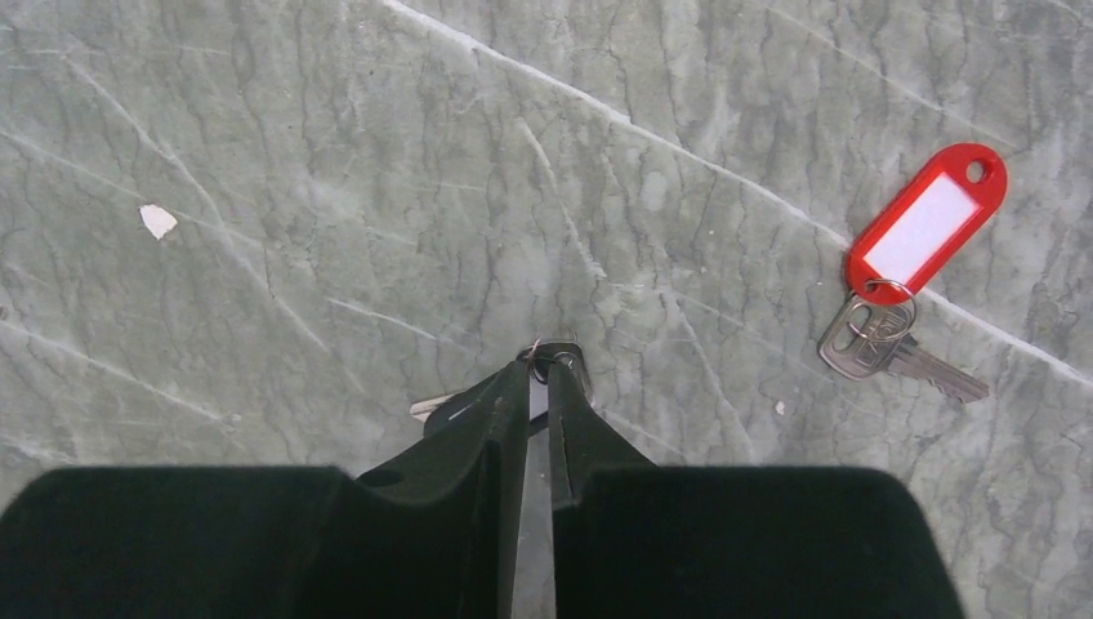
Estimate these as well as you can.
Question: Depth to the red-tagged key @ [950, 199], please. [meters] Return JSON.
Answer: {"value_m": 0.146}

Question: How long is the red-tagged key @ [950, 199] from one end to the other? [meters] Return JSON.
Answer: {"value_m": 0.049}

